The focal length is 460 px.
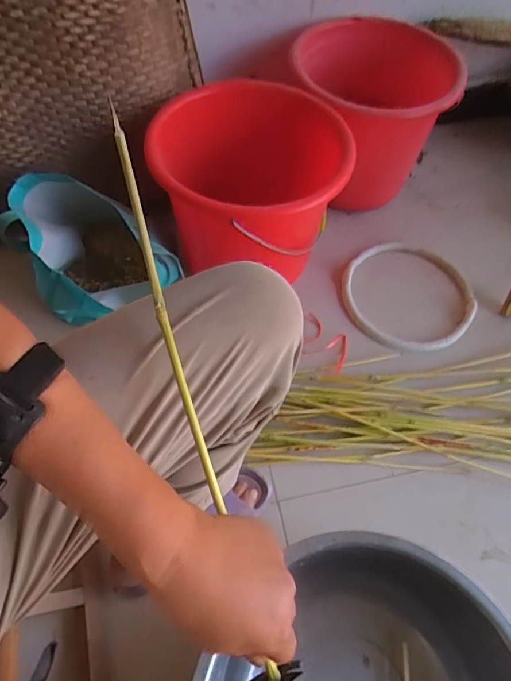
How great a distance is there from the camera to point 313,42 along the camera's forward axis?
93.9 centimetres

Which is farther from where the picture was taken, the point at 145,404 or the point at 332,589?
the point at 332,589

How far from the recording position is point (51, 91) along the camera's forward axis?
769 mm

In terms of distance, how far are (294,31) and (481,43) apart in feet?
1.555

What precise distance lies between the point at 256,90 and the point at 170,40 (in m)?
0.177

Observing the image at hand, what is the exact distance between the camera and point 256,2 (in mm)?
945

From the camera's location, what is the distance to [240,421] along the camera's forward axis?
0.412 meters

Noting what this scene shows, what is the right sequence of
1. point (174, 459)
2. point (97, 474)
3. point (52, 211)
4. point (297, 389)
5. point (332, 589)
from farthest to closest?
point (52, 211), point (297, 389), point (332, 589), point (174, 459), point (97, 474)

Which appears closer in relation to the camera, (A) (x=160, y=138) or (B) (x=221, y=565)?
(B) (x=221, y=565)

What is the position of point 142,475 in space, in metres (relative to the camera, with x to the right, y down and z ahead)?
(-0.066, 0.078, 0.266)

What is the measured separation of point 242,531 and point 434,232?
0.912 meters

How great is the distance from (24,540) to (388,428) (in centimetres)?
58.8

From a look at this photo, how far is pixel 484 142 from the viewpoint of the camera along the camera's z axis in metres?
1.329

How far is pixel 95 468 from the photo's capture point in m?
0.250

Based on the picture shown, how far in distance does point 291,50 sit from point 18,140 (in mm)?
571

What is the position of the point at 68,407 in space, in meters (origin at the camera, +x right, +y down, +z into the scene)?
(-0.106, 0.038, 0.260)

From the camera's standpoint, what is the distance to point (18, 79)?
73.8cm

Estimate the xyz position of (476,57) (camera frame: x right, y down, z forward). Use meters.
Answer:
(0.537, -0.688, 1.117)

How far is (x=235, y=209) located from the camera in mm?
666

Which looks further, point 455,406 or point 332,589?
point 455,406

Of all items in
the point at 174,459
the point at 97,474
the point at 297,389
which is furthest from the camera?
the point at 297,389

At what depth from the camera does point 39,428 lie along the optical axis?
0.247m

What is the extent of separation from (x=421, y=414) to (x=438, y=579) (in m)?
0.293
